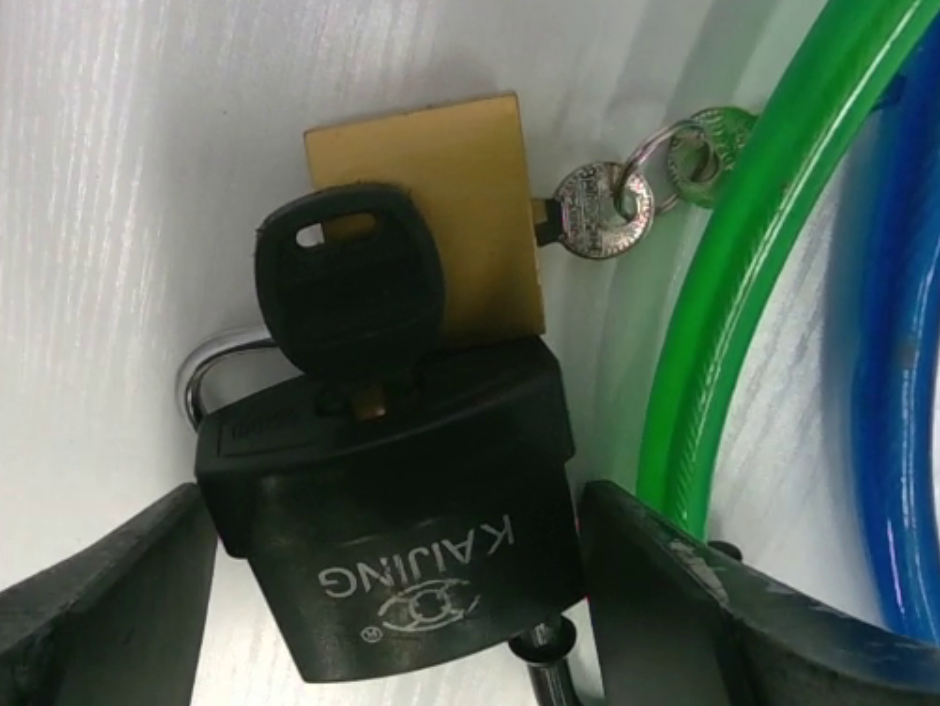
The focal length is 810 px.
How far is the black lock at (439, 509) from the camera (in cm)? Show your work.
True span ≈ 5.4 cm
Edge pixels: (225, 547), (567, 488)
Span in the image = √((567 − 225)² + (547 − 488)²) = 347 px
Distance = focal length × true span ÷ span in the image = 810 × 5.4 ÷ 347 = 12.6 cm
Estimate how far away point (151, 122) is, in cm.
12.6
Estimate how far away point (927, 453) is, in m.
0.13
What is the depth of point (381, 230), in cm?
11.5
